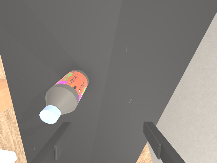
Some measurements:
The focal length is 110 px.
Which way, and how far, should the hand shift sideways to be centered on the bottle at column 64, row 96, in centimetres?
Left by 8.2 cm.
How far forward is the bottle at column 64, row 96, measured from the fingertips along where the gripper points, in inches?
Approx. 3.3 in.
